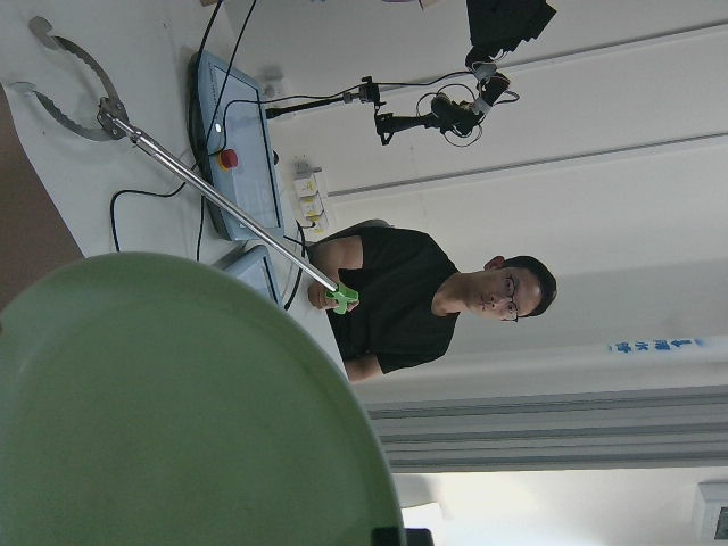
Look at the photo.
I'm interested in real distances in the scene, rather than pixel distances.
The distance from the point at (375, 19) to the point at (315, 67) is 321 mm.
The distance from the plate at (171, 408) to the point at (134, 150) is 566 mm.
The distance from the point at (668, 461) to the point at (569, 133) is 2099 mm.
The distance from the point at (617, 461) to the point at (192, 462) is 354 mm.
